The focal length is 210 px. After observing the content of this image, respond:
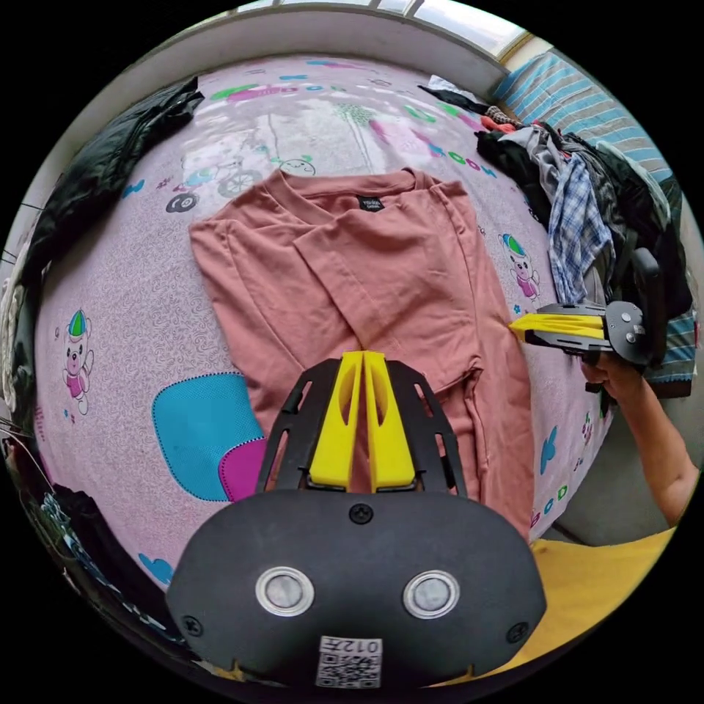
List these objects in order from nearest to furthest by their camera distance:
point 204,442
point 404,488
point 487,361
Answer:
1. point 404,488
2. point 204,442
3. point 487,361

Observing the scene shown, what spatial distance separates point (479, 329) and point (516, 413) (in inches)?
5.48

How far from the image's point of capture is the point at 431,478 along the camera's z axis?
60mm

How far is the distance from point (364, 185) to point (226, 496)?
0.371 metres

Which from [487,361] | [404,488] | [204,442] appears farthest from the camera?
[487,361]

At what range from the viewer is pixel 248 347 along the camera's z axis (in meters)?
0.159

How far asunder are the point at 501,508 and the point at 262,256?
0.465 metres

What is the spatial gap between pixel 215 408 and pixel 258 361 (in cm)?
6.7

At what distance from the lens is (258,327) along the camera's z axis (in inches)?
6.39

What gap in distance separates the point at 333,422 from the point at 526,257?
449 mm

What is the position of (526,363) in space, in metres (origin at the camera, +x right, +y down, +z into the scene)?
(0.253, 0.006, 0.242)

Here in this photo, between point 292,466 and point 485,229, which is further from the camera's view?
point 485,229

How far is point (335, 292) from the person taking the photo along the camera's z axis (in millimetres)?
182

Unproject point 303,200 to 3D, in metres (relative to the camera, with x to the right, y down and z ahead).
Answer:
(-0.055, -0.168, 0.177)

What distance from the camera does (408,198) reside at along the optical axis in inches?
7.75

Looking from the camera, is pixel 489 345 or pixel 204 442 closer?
pixel 204 442

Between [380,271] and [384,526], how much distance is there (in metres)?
0.194

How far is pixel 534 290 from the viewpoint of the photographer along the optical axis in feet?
0.896

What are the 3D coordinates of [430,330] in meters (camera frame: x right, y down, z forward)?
(0.075, -0.028, 0.194)

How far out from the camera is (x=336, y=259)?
0.602ft

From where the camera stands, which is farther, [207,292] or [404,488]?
[207,292]

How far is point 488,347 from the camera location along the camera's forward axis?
21.8cm

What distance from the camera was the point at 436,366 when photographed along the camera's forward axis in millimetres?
190
